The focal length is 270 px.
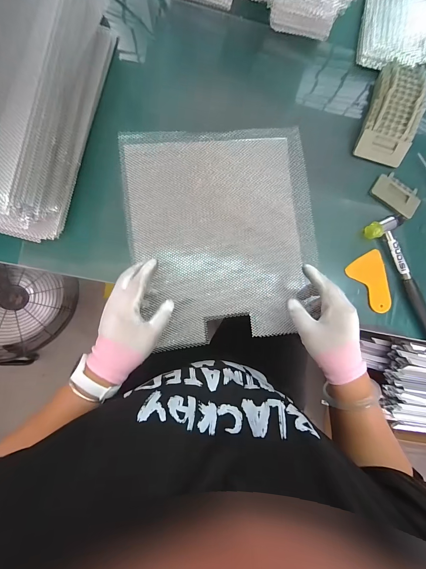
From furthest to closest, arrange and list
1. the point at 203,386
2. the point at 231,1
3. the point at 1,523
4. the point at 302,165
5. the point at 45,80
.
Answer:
the point at 231,1 → the point at 302,165 → the point at 45,80 → the point at 203,386 → the point at 1,523

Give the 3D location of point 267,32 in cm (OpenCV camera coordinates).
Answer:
(10.0, -45.1, 51.0)

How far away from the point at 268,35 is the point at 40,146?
0.449 metres

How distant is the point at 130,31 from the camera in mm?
857

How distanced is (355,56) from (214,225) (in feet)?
1.383

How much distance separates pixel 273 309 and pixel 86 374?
0.925 ft

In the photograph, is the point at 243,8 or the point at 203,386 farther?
the point at 243,8

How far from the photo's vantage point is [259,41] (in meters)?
0.527

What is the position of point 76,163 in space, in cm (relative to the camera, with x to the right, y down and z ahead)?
(-20.7, -18.2, 42.8)

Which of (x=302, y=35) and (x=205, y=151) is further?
(x=302, y=35)

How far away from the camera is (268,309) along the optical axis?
0.429 m

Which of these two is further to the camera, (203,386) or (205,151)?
(205,151)

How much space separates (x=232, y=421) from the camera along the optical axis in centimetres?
28.9

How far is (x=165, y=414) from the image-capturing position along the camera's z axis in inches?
10.31

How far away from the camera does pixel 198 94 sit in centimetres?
66.7

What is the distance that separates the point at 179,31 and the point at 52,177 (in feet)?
1.467

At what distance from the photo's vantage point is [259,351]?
591 millimetres

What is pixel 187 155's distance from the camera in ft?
1.391

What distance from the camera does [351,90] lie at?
54.1cm

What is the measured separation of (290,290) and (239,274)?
8.8 cm

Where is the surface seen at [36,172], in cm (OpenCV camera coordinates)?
(-21.9, -13.8, 35.1)

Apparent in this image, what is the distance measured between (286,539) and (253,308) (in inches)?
11.31

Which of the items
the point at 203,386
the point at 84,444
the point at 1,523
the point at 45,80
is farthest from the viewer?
the point at 45,80
